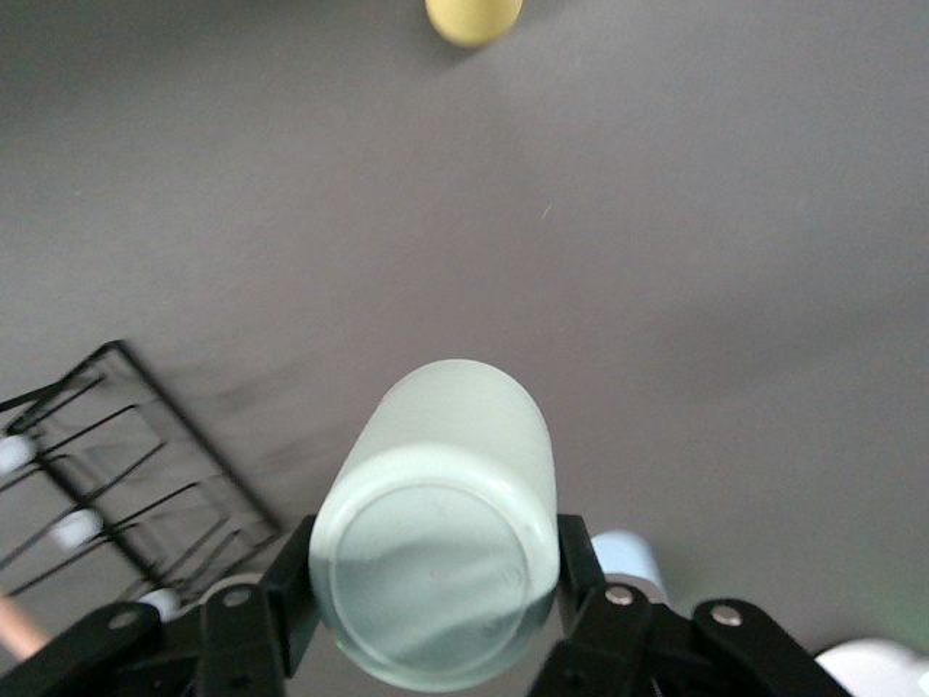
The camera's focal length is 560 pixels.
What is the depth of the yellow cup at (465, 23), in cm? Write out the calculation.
Physical size ≈ 6.1 cm
Edges: (433, 23), (513, 23)
Size in the image = 513 - 433 = 80 px
Distance from the camera = focal length × physical size / size in the image = 560 × 6.1 / 80 = 42.7 cm
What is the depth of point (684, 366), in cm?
49.7
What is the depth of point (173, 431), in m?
0.503
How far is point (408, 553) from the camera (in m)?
0.123
